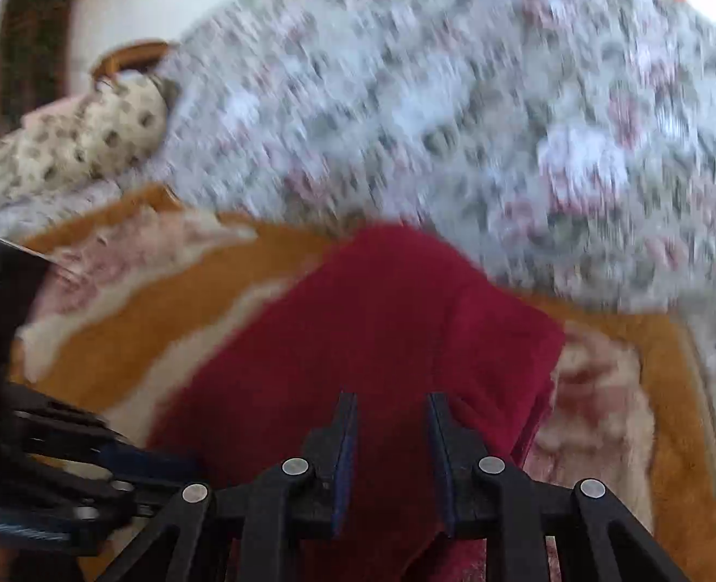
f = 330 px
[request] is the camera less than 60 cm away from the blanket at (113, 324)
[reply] Yes.
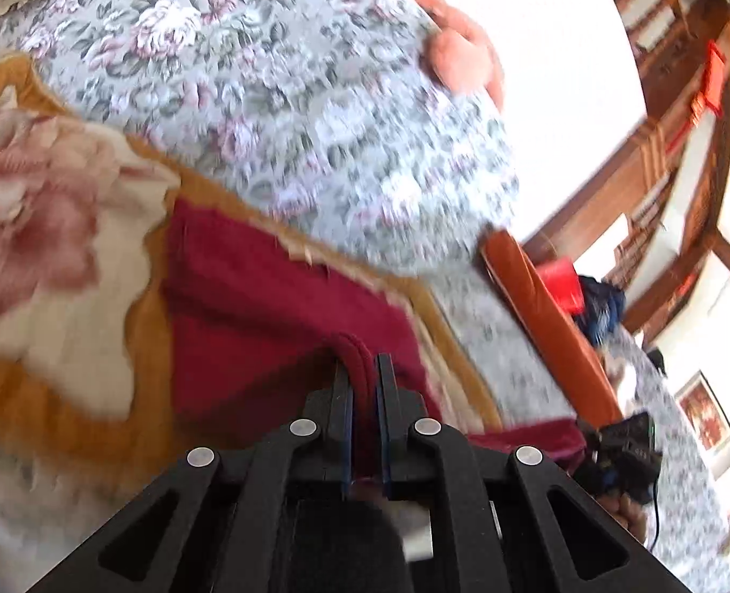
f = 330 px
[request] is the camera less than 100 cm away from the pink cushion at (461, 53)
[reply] Yes.
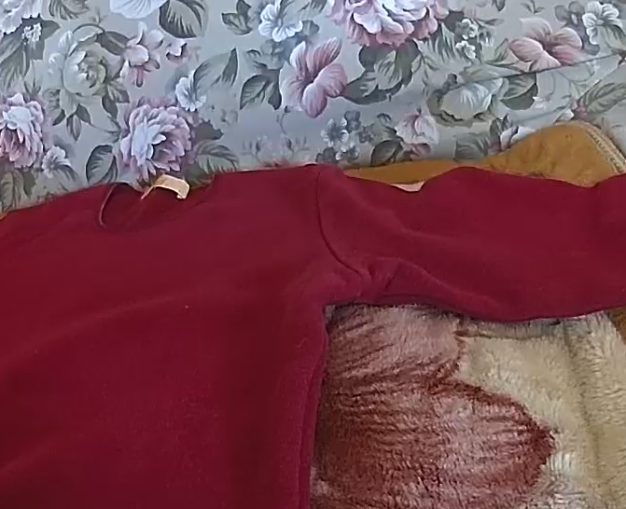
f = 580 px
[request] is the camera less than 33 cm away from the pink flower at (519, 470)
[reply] Yes.
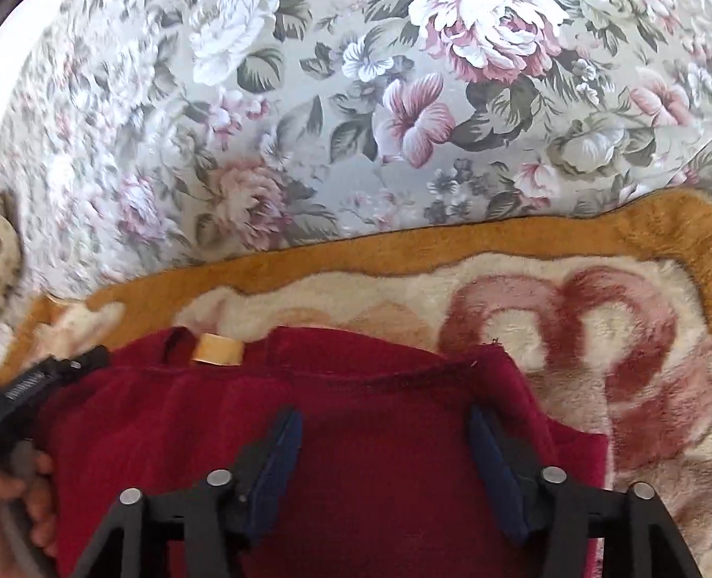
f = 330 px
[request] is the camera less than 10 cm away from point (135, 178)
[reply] No.
